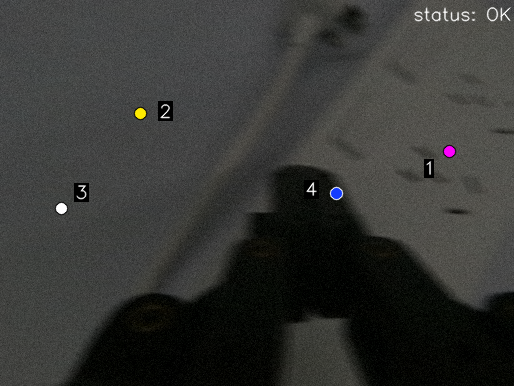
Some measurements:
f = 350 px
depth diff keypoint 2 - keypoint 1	1.0 in.
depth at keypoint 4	3.5 in.
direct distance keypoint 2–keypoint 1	5.3 in.
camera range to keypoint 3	5.9 in.
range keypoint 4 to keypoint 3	4.7 in.
